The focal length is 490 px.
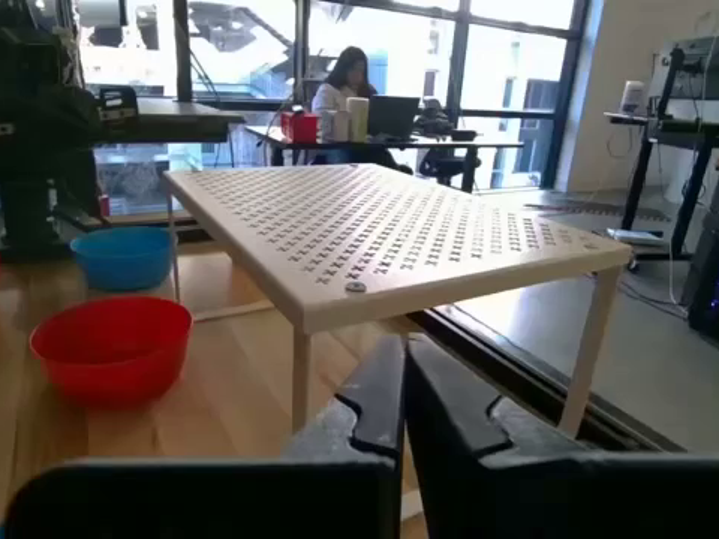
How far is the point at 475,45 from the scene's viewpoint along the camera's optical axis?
163.44 inches

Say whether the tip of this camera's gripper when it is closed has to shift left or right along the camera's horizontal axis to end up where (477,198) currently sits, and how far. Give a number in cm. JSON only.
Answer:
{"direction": "right", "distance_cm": 8.7}

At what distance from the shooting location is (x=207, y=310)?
0.525 metres

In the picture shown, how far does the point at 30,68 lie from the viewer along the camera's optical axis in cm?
49.4

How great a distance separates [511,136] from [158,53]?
3.186 metres

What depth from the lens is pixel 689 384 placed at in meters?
1.850

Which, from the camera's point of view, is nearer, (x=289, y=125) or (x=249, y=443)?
(x=249, y=443)

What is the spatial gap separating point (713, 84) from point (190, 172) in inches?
129.87

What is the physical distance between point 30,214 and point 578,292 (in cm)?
266.1

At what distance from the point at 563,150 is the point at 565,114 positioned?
13.80 inches

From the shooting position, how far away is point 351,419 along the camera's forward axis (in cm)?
6.7

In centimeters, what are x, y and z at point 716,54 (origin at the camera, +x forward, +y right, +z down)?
(272.0, 201.4, -121.3)

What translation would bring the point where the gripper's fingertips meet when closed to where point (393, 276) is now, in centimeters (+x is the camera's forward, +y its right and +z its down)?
(12.1, 0.5, -1.6)

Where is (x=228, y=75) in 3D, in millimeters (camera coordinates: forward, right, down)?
(3330, -899, -1330)

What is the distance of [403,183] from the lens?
448mm

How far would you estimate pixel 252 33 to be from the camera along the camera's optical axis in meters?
3.309

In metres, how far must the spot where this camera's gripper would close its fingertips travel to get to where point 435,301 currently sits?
0.123

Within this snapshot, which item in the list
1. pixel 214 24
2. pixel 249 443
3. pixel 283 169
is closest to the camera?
pixel 249 443

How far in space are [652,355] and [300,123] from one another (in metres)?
1.903

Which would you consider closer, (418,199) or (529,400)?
(418,199)

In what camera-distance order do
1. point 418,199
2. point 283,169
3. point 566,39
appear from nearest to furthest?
point 418,199 → point 283,169 → point 566,39

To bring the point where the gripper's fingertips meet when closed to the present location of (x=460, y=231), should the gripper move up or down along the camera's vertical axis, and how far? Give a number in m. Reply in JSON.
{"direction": "up", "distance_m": 0.043}

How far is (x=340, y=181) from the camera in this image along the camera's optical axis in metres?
0.444

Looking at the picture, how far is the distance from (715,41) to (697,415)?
2.237 m

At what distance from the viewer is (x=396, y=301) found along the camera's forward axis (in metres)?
0.217

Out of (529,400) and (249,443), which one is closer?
(249,443)

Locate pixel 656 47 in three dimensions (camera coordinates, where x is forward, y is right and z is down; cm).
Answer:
(468.3, 288.4, -216.0)
